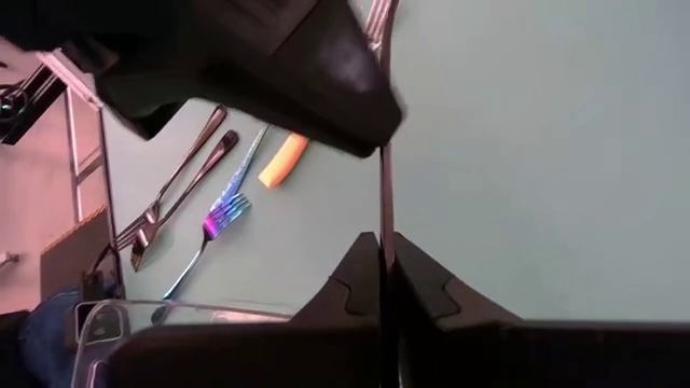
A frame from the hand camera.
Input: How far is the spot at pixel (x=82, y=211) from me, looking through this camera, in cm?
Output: 205.2 cm
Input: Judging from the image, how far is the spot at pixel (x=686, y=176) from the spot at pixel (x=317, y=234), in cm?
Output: 23.8 cm
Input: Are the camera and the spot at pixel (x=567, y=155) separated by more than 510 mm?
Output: nope
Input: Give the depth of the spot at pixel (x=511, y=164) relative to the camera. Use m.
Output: 0.232 m
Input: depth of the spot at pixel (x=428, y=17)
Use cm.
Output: 28.2 cm
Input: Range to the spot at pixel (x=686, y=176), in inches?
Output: 7.4 in
